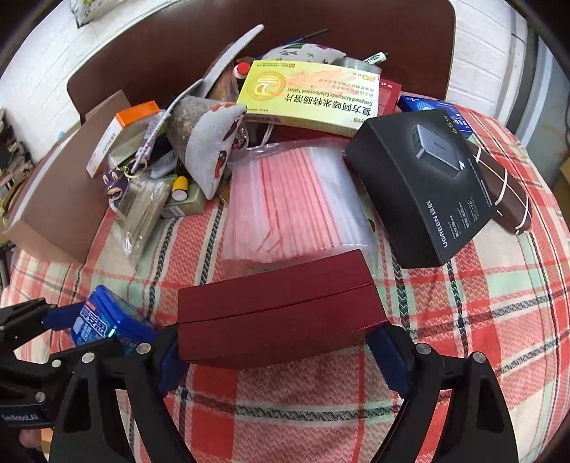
depth gap the surface at (433, 320) vs the stiff dark red box at (278, 310) = 0.044 m.
the surface at (301, 328) camera range = 0.072 m.
the stiff dark red box at (278, 310) to the surface at (152, 348) dist = 0.054 m.
camera range to the surface at (394, 158) = 0.109 m.
measured depth of the surface at (290, 220) = 0.125 m.
camera depth of the surface at (426, 207) = 0.107 m.
line length the surface at (290, 220) to the surface at (433, 320) = 0.121 m.
